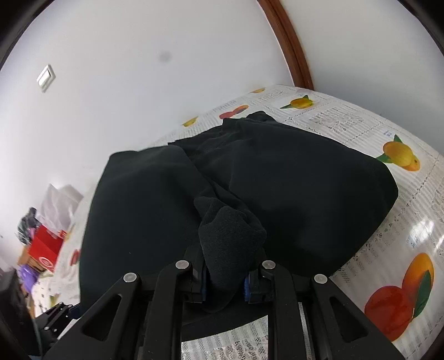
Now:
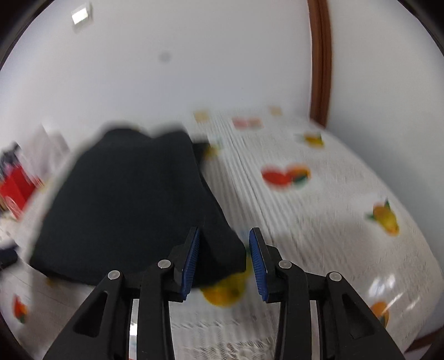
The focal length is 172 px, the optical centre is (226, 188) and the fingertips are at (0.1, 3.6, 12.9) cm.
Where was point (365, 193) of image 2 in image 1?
[368, 134]
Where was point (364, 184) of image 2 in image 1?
[366, 126]
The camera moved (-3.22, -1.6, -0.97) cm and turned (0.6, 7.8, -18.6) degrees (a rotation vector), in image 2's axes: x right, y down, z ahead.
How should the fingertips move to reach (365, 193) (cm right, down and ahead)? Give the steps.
Same point in image 1: (368, 134)
Lens distortion: too large to triangulate
Estimated depth ≈ 20.4 cm
Right of the camera ≈ 21.8 cm
Down from the camera ≈ 0.8 cm
From the fingertips = (right, down, depth) - fingertips = (21.8, 0.8, 20.4) - (0.1, 3.6, 12.9) = (21.7, -2.8, 7.5) cm
Between the fingers? no
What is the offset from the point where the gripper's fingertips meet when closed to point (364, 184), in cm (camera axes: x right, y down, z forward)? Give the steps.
Same point in image 1: (366, 126)
Lens distortion: too large to triangulate
Estimated depth ≈ 21.9 cm
Right of the camera ≈ 23.3 cm
Down from the camera ≈ -0.5 cm
From the fingertips = (right, down, depth) - fingertips = (23.3, -0.5, 21.9) - (0.1, 3.6, 12.9) = (23.2, -4.1, 9.0) cm
Between the fingers? no
